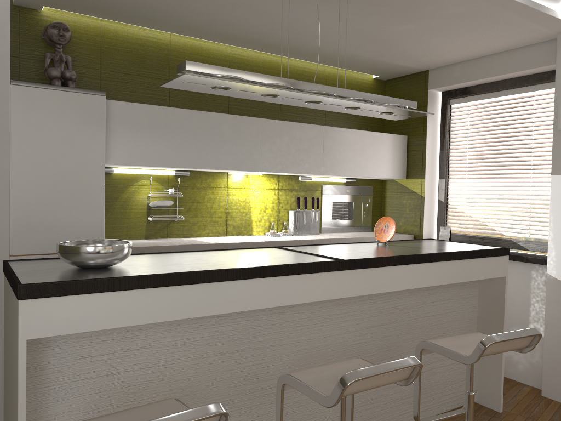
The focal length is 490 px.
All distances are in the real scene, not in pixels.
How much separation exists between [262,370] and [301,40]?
8.35ft

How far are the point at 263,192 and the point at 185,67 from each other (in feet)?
7.02

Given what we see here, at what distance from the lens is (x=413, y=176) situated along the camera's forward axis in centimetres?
479

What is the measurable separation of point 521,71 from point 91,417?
3.83 metres

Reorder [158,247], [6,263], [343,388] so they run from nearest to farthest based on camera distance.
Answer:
[343,388]
[6,263]
[158,247]

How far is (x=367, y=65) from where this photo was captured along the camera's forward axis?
4.51 m

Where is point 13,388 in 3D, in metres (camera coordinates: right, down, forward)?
(-1.01, 0.67, 1.84)

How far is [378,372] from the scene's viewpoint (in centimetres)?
173

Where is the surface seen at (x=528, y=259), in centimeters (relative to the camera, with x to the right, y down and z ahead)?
(193, 38, 377)

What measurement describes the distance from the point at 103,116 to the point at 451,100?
3.18 meters

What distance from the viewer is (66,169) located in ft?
9.81

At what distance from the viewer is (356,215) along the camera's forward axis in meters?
4.94

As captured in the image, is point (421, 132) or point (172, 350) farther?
point (421, 132)

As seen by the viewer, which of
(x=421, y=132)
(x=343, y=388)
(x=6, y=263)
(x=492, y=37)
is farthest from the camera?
(x=421, y=132)

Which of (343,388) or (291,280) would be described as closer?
(343,388)

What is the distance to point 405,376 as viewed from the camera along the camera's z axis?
6.25ft

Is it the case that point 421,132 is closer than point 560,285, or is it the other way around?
point 560,285

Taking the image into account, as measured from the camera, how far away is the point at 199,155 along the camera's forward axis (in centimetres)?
362

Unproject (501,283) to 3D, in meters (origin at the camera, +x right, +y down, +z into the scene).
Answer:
(1.51, 0.50, 3.32)

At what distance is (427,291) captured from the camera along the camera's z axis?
316 cm

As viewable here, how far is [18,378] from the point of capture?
5.52ft

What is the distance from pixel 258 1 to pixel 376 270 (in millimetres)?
1814

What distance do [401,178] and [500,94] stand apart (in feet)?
3.80
